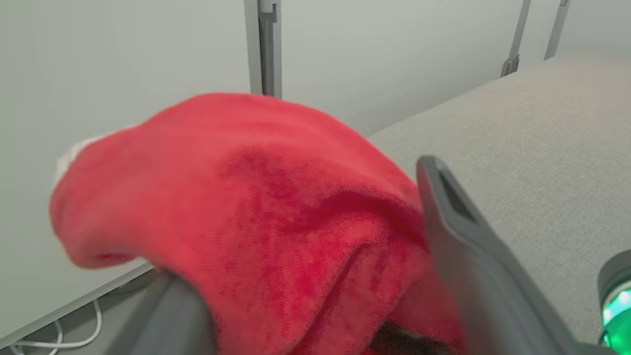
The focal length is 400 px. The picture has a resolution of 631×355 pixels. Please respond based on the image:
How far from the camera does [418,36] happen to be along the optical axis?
39.13 inches

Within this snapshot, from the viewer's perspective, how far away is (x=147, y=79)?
619mm

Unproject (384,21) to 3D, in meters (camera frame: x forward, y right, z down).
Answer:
(0.893, 0.162, -0.364)

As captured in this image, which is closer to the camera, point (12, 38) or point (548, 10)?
point (12, 38)

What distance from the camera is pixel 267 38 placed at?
725 mm

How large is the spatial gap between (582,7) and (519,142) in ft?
3.091

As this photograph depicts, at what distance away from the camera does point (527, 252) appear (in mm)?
396

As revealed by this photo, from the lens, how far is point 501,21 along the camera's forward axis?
4.029 feet

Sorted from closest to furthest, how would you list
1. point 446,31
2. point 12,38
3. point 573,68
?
point 12,38, point 573,68, point 446,31

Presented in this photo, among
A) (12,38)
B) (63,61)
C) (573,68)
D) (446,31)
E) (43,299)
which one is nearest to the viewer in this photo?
(12,38)

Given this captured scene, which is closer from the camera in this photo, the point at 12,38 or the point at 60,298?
the point at 12,38

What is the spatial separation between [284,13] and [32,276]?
582mm

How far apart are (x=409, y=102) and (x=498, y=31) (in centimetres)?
46.0

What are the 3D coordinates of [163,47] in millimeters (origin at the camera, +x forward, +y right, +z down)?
(613, -229, -198)

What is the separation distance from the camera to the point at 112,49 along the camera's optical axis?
0.567 m

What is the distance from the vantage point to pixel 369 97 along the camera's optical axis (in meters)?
0.984

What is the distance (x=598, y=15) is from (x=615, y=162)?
0.904m

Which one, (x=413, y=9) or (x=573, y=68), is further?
(x=413, y=9)

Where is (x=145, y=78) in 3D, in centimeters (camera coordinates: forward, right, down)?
(61.7, -25.5, -15.0)

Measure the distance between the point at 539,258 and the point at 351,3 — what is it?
0.629 meters

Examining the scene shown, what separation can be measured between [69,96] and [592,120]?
0.785m

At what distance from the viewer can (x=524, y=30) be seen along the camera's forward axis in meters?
1.337

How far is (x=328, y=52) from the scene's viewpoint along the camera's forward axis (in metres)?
0.831
